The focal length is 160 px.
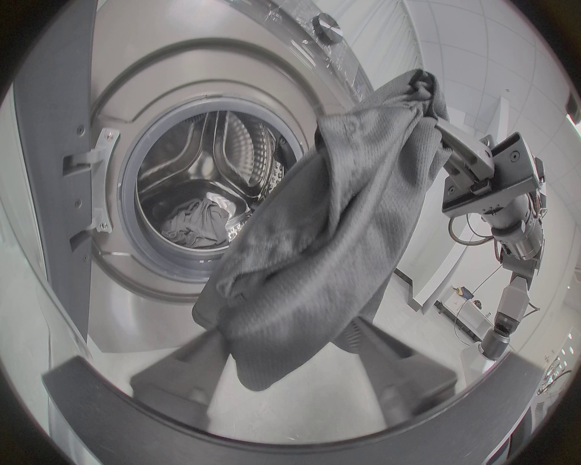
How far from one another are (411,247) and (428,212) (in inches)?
23.94

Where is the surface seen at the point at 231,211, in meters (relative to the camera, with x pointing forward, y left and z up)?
(0.591, 0.234, 0.078)

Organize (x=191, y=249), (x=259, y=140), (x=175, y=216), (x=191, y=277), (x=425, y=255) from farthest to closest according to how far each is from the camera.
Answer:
(x=425, y=255) → (x=259, y=140) → (x=175, y=216) → (x=191, y=249) → (x=191, y=277)

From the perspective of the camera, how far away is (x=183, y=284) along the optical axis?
0.266 m

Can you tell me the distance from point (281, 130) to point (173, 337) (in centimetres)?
54.5

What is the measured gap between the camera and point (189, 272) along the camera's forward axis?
266mm

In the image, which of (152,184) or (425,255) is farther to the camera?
(425,255)

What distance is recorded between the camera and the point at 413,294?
1530 mm

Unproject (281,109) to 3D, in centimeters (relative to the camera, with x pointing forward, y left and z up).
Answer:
(20.8, 1.5, 19.3)

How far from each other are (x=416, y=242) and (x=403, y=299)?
1071mm

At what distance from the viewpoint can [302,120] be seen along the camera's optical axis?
23.8 centimetres

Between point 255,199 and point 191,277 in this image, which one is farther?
point 255,199

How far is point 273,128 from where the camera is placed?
22.4 centimetres

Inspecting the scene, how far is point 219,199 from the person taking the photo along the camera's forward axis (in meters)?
0.527

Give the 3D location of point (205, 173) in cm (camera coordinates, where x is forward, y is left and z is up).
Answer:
(43.9, 26.7, 18.3)

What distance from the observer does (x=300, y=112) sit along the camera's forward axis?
226 millimetres

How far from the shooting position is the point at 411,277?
213.2 centimetres

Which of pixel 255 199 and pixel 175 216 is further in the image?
pixel 255 199

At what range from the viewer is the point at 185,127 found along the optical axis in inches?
13.40

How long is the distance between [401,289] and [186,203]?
2.420 m

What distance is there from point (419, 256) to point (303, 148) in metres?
2.734

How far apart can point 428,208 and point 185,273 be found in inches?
111.66

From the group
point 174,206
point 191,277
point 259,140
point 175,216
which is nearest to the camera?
point 191,277
